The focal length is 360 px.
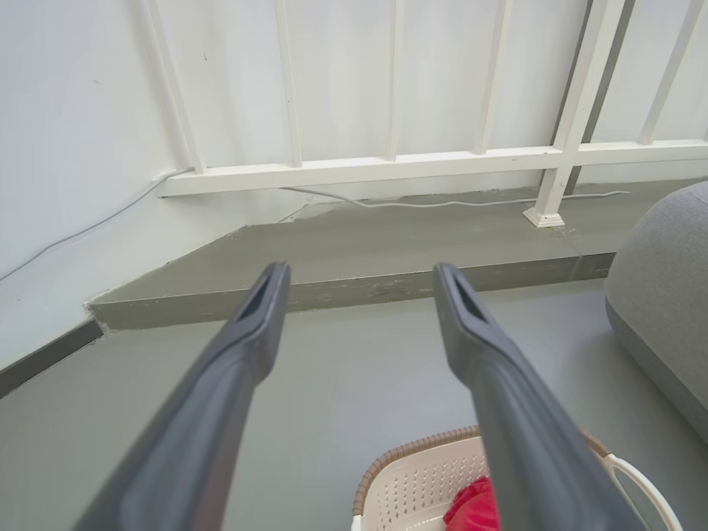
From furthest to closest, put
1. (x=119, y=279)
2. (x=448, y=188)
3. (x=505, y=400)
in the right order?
(x=448, y=188) → (x=119, y=279) → (x=505, y=400)

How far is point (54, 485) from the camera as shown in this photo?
0.487 meters

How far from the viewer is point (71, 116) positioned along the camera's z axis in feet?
1.737

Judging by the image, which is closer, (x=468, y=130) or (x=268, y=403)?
(x=268, y=403)

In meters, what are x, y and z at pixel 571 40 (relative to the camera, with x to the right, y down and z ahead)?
(0.530, -0.548, 0.842)

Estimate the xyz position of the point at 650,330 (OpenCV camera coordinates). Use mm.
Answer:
(437, 95, 525)

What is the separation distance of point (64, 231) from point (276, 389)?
0.443 metres

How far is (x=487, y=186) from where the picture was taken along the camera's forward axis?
3.294ft

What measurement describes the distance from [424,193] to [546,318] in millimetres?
450

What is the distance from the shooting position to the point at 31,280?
1.879 ft

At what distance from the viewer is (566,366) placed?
0.631 m

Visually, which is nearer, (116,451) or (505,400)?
(505,400)

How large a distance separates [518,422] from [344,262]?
705 millimetres

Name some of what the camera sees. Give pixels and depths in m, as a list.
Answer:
- white railing (394, 159): 0.723 m

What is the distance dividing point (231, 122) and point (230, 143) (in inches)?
1.78

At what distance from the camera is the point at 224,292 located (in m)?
0.695

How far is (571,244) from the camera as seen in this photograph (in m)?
0.797

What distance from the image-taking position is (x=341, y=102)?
33.65 inches
